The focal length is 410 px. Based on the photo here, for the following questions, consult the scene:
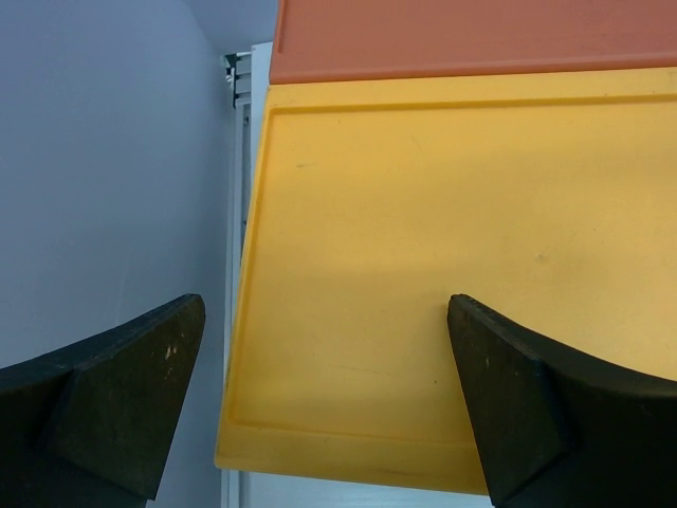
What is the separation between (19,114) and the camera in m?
0.227

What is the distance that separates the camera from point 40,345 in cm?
23.0

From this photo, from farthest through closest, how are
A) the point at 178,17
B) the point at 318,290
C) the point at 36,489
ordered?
1. the point at 178,17
2. the point at 318,290
3. the point at 36,489

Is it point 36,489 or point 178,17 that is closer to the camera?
point 36,489

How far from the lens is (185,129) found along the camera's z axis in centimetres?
40.5

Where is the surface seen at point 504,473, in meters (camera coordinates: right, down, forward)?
(0.040, 0.053, 0.101)

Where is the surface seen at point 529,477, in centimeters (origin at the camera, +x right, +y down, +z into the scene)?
(4.0, 4.7, 8.7)

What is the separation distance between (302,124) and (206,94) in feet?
1.058

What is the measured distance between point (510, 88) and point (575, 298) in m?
0.091

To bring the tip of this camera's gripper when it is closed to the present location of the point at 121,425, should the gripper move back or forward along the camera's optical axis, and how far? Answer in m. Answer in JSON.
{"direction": "back", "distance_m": 0.054}

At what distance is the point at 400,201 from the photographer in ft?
0.555

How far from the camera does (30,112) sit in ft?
0.769

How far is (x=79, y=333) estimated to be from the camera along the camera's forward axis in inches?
10.20

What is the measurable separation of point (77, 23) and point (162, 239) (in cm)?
16.5

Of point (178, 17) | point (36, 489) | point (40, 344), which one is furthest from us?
point (178, 17)

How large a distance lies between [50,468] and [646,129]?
8.43 inches

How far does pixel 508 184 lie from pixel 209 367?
13.49 inches

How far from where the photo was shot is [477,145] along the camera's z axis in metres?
0.171

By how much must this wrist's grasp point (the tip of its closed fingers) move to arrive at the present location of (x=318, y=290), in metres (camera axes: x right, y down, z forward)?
(-0.003, -0.004, 0.013)

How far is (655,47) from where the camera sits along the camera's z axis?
0.557 feet

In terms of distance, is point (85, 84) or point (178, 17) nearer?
point (85, 84)

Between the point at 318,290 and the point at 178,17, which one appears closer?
the point at 318,290

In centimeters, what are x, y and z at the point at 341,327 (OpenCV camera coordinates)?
(0.0, 2.6, 15.7)

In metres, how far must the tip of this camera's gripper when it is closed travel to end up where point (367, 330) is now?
0.020

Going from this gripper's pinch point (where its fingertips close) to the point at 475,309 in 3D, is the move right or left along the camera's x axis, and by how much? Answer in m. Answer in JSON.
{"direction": "right", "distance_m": 0.047}

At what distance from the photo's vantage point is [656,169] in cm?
15.7

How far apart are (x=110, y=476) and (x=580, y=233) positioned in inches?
6.54
